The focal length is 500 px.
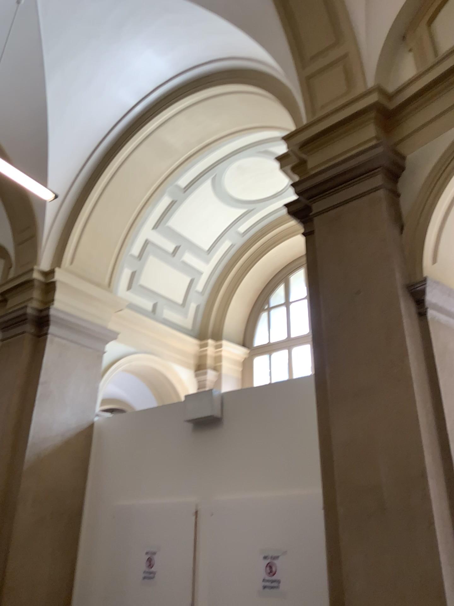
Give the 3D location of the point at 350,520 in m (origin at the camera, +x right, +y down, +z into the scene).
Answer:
(0.69, 1.23, 2.82)

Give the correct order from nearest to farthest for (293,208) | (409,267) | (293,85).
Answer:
(409,267) < (293,208) < (293,85)

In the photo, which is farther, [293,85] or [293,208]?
[293,85]

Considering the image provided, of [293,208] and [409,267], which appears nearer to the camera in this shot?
[409,267]

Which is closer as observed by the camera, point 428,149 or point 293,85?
point 428,149

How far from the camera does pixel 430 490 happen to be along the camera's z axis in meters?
2.62

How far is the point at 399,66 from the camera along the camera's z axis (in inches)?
157

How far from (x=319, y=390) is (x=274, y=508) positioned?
162cm

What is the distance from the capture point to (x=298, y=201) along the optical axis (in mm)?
3998

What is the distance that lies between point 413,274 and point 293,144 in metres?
1.60

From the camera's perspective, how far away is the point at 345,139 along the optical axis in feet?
12.7

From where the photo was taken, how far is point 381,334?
3.13 meters

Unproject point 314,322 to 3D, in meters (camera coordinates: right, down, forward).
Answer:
(0.62, 0.15, 3.57)

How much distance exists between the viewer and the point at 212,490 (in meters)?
4.76

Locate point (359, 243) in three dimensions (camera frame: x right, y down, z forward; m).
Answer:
(0.91, -0.40, 3.45)

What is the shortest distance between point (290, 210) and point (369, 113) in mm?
930

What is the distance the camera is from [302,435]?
4422 millimetres

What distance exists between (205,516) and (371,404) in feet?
7.97

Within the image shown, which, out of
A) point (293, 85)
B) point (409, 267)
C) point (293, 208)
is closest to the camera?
point (409, 267)

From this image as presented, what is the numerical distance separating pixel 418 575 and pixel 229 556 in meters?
2.30

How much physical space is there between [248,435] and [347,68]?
10.9 ft

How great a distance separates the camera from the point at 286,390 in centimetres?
470

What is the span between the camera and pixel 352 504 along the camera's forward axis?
2848mm
